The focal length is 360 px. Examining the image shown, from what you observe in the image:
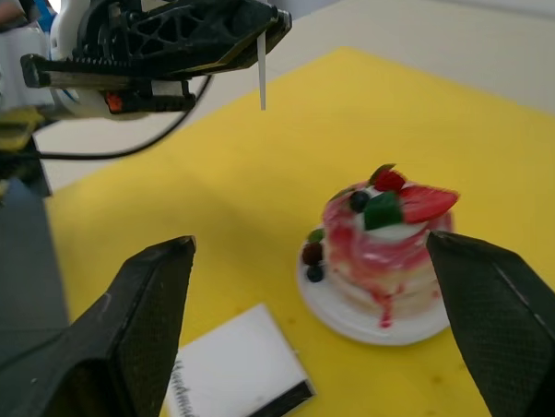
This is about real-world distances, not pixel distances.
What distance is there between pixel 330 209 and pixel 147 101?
0.133 metres

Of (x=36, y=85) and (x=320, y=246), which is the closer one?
(x=36, y=85)

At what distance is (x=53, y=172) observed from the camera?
0.470 meters

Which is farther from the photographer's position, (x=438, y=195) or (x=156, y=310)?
(x=438, y=195)

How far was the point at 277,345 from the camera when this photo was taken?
0.249 metres

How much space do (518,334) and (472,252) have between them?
2.0 centimetres

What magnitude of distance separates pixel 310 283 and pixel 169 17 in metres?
0.196

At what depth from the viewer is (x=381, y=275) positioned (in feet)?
0.722

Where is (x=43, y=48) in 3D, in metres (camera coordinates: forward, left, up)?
(0.216, 0.140, 0.096)

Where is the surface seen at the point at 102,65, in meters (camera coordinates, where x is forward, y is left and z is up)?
(0.160, 0.078, 0.063)

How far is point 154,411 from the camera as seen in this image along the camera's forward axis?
70mm

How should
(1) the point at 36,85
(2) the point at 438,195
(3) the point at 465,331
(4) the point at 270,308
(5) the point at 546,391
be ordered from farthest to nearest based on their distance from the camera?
(4) the point at 270,308, (2) the point at 438,195, (1) the point at 36,85, (3) the point at 465,331, (5) the point at 546,391

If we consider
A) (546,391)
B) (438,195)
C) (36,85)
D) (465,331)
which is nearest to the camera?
(546,391)

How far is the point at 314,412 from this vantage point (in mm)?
219

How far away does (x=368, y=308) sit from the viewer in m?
0.242

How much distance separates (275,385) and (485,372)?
18.1 cm

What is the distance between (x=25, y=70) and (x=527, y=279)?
7.22 inches

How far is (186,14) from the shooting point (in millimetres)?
144

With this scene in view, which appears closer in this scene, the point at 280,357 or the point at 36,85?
the point at 36,85

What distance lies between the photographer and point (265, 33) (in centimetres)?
13.9

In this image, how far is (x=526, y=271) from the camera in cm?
6.9

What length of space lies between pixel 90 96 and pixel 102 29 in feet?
0.119

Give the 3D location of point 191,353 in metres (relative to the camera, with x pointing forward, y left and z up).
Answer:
(0.252, 0.060, -0.102)
